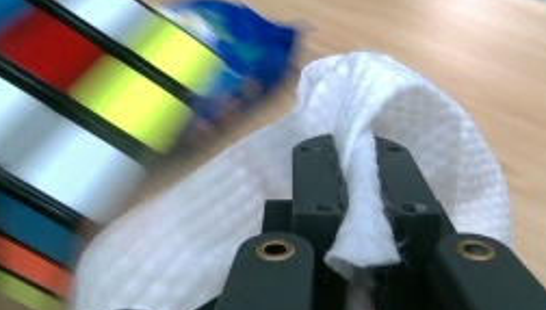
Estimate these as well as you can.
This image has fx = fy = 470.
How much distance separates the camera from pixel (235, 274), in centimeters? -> 6.5
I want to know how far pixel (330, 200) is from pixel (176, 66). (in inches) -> 1.9
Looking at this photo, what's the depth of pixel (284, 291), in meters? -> 0.061
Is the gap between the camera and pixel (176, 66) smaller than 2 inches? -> No
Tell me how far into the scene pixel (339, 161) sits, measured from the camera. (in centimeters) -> 9.6
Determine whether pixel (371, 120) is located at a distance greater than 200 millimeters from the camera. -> No
